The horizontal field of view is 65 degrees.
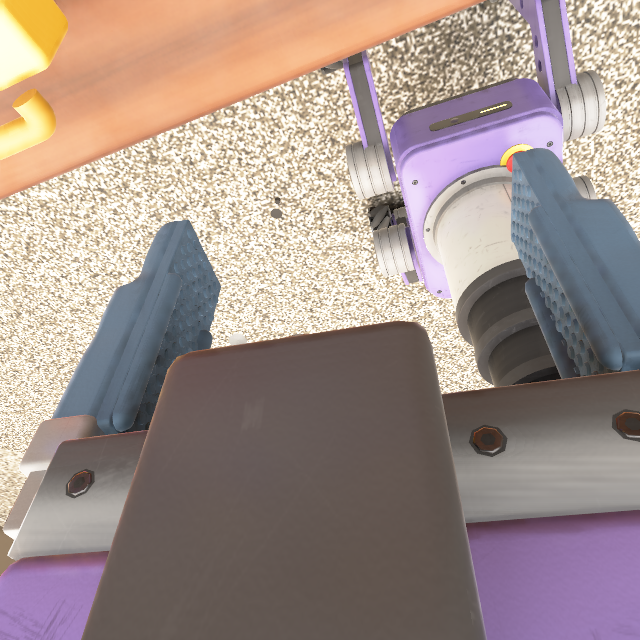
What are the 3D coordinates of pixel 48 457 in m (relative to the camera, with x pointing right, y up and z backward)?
(-0.051, -0.026, -0.094)

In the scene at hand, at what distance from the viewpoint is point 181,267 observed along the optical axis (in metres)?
0.14

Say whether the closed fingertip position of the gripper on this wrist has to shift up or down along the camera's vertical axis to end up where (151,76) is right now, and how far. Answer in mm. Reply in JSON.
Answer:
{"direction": "up", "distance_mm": 102}

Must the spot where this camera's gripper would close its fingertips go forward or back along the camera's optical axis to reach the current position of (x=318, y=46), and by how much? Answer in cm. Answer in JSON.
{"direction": "forward", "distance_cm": 10.4}

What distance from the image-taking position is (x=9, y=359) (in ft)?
5.44

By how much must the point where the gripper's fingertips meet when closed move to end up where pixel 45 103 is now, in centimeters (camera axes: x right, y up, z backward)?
(-10.4, 4.6, -1.9)

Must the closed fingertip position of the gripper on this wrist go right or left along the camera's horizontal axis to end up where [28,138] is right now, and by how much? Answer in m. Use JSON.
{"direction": "left", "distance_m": 0.113}

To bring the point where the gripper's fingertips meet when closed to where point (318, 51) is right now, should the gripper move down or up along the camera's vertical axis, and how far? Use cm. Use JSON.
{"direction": "up", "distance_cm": 11.0}

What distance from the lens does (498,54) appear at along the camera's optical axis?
98.0 cm

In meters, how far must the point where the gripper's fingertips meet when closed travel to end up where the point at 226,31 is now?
0.16

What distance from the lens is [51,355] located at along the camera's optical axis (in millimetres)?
1644

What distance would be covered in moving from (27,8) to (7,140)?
4.4 cm

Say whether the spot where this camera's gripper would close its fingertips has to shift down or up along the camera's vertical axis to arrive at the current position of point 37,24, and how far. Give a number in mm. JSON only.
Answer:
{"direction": "up", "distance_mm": 71}

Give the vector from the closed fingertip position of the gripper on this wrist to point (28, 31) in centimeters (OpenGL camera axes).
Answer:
(-10.4, 6.5, -0.9)

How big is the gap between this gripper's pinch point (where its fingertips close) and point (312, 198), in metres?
1.09

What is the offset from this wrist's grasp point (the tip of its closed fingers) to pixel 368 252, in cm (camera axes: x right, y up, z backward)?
(11.9, 15.0, -118.1)

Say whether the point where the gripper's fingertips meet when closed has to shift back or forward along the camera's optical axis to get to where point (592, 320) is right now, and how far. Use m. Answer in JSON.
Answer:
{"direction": "back", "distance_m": 0.064}

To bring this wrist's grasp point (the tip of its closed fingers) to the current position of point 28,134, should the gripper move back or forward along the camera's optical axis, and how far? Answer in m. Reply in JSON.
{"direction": "forward", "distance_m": 0.023}
